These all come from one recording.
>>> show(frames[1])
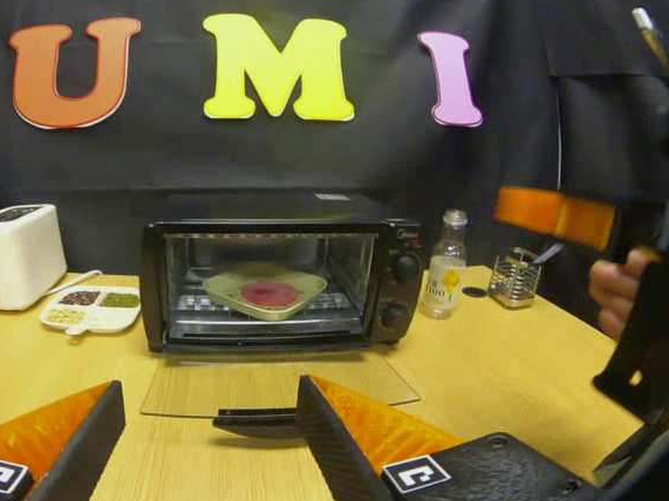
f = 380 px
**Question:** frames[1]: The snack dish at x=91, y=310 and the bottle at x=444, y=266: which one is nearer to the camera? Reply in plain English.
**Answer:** The snack dish is closer to the camera.

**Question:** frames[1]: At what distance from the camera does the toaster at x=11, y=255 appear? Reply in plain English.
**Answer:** The toaster at x=11, y=255 sits about 41.0 centimetres away.

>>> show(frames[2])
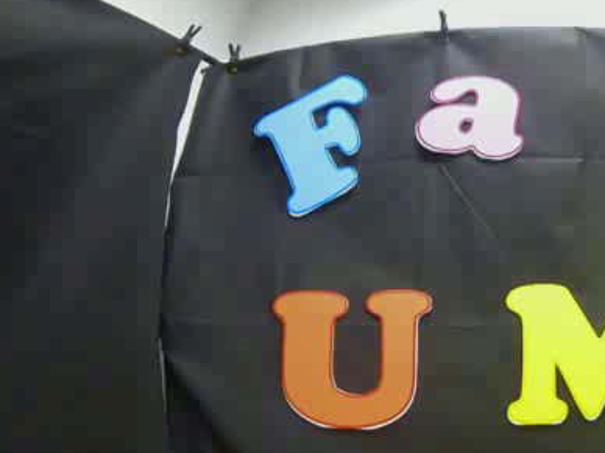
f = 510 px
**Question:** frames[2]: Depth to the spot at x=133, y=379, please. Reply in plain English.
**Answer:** The camera is 92.9 centimetres from the spot at x=133, y=379.

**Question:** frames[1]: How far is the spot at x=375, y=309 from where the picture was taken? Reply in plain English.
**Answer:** Somewhere near 48.2 centimetres.

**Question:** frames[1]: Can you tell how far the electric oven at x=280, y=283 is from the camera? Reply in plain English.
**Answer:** It's about 55.2 centimetres away.

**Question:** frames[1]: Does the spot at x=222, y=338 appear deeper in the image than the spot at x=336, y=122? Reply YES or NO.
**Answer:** NO

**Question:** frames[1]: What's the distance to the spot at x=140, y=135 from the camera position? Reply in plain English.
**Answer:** About 67.5 centimetres.

